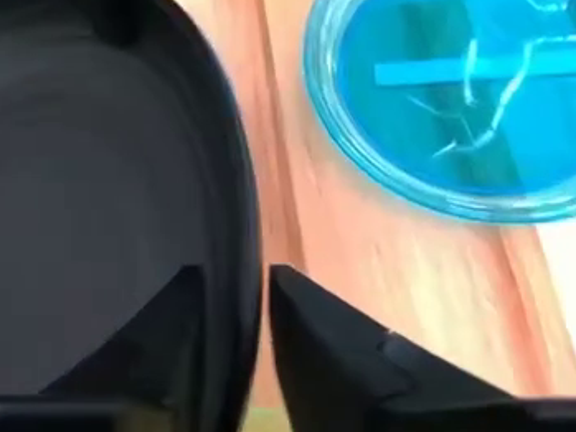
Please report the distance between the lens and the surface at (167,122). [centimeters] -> Approximately 13.0 centimeters.
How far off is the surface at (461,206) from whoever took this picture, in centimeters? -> Its depth is about 23.5 centimeters.
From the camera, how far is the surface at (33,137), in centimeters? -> It's about 14.4 centimeters away.
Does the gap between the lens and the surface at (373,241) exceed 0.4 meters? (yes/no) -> no
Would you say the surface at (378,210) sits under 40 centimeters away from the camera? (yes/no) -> yes
